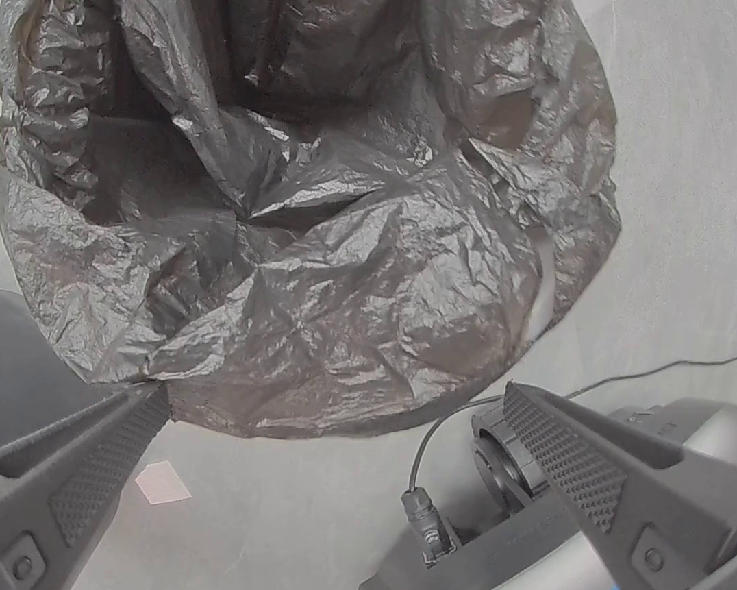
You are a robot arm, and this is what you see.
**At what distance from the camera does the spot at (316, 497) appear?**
0.400 meters.

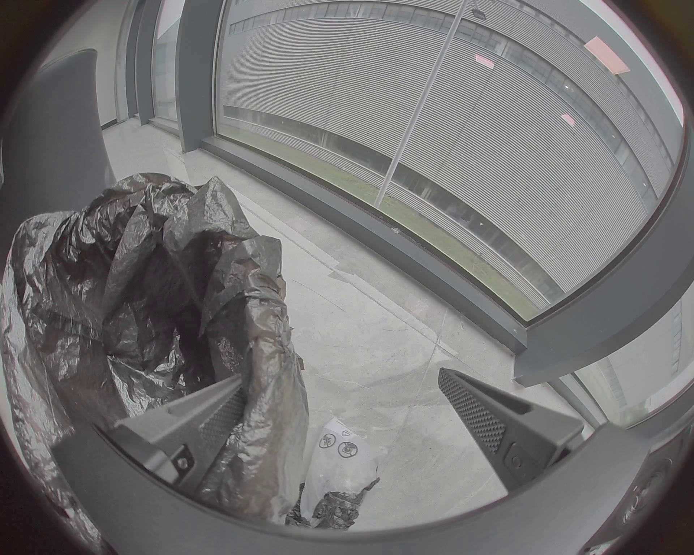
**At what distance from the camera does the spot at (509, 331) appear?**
0.365 meters.

